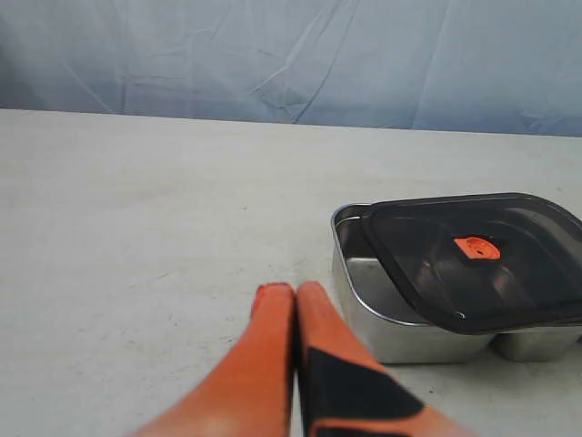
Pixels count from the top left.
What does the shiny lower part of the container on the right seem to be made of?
Silvery metal
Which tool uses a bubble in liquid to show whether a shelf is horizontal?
A spirit level
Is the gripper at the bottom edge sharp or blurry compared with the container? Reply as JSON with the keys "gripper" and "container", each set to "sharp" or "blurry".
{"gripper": "blurry", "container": "sharp"}
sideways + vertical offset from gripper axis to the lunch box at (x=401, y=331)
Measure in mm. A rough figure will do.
Right 81 mm, then down 139 mm.
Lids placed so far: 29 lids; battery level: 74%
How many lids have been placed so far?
29 lids have been placed so far.
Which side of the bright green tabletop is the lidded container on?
The right, but the tabletop is whitish, not green
